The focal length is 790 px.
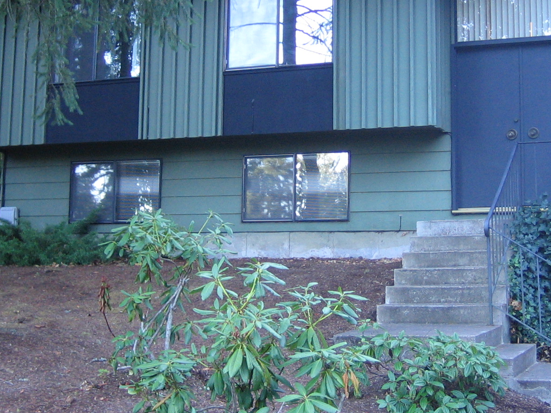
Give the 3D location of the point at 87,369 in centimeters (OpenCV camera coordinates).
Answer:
(-145, 125, 623)

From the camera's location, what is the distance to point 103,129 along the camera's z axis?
1133cm

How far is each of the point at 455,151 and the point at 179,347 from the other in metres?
4.70

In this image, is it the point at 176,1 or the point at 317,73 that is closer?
the point at 176,1

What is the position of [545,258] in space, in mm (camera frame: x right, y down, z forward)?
(2706, 517, 7826)

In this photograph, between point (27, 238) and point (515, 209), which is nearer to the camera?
point (515, 209)

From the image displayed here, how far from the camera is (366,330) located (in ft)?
20.6

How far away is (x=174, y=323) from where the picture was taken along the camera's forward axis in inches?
273

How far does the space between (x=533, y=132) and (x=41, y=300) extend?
6023 mm

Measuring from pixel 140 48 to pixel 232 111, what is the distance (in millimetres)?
1759

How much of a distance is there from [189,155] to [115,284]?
8.11ft

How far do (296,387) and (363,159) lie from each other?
6.67 m

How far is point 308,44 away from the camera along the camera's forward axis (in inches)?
402

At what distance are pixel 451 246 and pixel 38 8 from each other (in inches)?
193

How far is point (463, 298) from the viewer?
7282mm

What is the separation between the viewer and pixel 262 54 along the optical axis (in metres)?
10.5

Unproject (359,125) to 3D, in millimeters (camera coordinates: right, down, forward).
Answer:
(1038, -1005, 9681)

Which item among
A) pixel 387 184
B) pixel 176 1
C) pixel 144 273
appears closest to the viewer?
pixel 144 273

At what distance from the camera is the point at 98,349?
676cm

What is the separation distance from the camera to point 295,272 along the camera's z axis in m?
9.48

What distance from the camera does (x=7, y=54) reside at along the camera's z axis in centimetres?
1211

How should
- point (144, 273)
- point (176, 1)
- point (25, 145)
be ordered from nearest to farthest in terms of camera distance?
1. point (144, 273)
2. point (176, 1)
3. point (25, 145)
